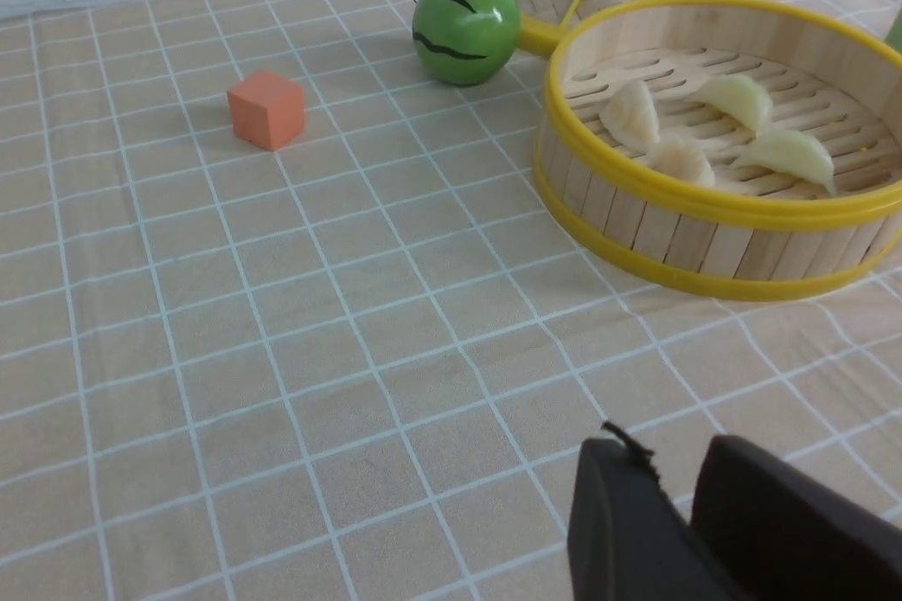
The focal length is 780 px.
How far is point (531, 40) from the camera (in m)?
0.58
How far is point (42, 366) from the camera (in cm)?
40.2
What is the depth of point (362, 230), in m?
0.47
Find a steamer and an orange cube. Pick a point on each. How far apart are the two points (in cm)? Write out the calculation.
Steamer: pixel (684, 237), depth ≈ 40.7 cm
Orange cube: pixel (268, 108), depth ≈ 50.0 cm
Difference in the image plane ≈ 24.4 cm
Depth difference = 50.0 − 40.7 = 9.3 cm
Distance = √(difference in the image plane² + depth difference²) = √(24.4² + 9.3²) = 26.1 cm
